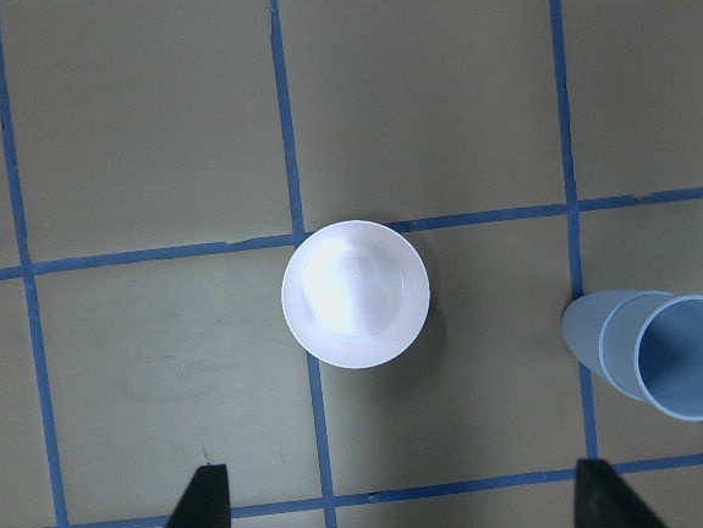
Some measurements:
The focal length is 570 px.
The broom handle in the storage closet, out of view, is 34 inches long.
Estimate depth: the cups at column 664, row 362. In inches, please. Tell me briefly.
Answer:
I'd say 17.2 in.
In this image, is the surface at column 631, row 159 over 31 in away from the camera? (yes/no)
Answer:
no
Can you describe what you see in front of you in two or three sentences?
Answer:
I see a flat greyish-tan surface marked with a grid of blue lines. A round white dish sits near the middle, and light blue drinkware lies on its side at the right. The dark tips of my gripper show at the bottom edge.
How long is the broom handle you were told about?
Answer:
34 inches
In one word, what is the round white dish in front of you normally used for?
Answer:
Eating
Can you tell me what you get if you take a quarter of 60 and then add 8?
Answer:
It's 23
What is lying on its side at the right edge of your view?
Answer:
It is a light blue cup, possibly with another nested in it.
